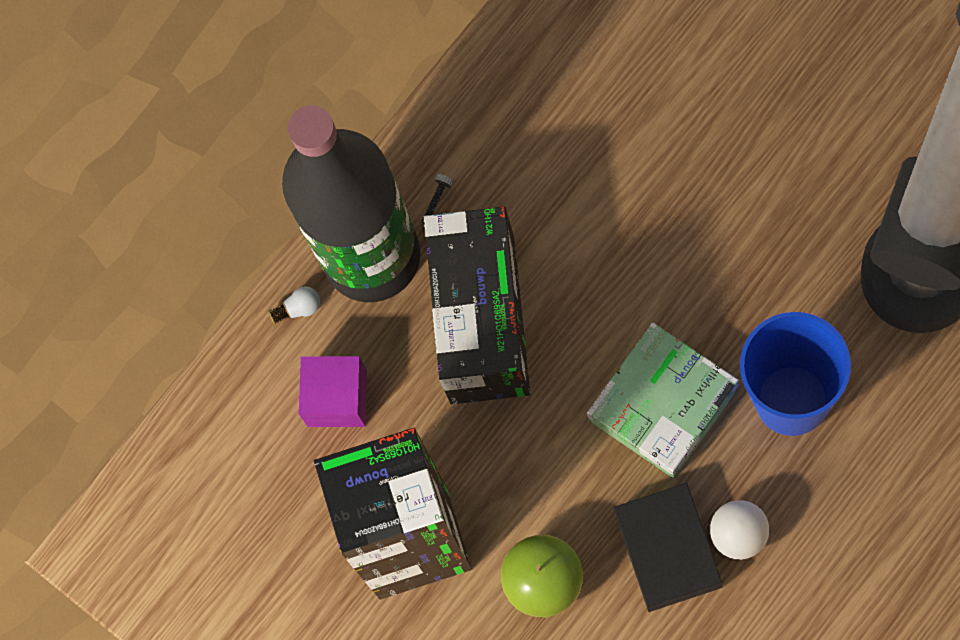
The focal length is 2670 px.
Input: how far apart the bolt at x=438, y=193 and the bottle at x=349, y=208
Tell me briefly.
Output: approx 0.21 m
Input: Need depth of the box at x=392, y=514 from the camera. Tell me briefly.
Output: Roughly 1.79 m from the viewpoint.
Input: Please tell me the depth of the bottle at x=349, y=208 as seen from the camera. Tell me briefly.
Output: Maybe 1.84 m.
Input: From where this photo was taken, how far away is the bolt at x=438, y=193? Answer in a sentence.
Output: It's about 2.04 m away.
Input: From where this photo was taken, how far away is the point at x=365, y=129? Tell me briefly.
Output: Roughly 2.95 m.
